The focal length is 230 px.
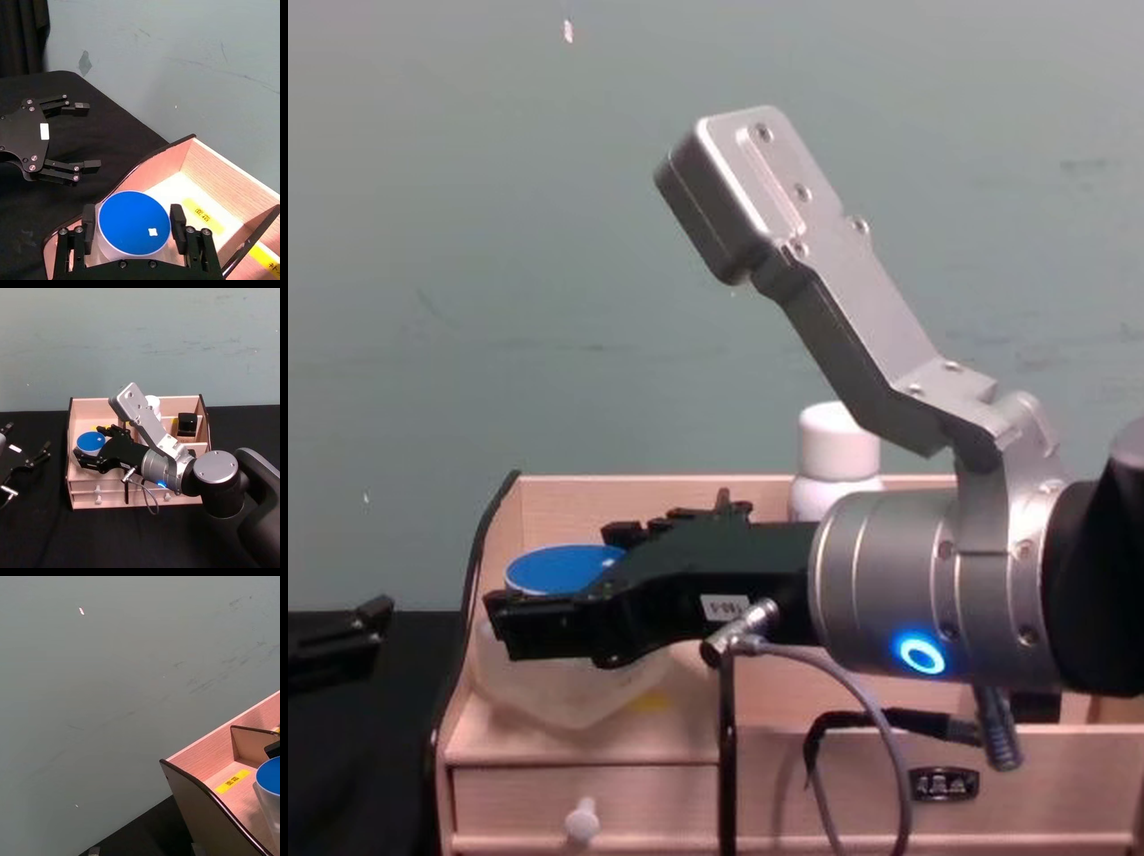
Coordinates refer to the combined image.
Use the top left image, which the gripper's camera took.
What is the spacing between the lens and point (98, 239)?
5.53 inches

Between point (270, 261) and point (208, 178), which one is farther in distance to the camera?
point (208, 178)

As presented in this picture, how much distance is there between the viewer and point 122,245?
0.436 feet

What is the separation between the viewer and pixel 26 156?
0.21 meters

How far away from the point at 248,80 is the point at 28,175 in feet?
1.05

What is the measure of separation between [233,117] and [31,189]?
335 millimetres

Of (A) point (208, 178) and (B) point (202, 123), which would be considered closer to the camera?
(A) point (208, 178)

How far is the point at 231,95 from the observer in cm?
37.2

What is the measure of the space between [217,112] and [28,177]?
312mm

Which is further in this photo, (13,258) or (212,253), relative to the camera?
(13,258)

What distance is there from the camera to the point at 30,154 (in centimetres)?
21.4

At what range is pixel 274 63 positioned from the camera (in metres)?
0.32

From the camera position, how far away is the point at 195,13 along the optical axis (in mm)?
373

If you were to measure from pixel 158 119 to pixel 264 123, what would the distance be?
0.690 ft

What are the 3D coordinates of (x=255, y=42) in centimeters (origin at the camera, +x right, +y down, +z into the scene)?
(15.7, -13.4, 32.4)

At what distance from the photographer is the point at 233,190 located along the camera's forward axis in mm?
250

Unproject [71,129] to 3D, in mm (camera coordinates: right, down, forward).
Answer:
(-142, -21, 471)
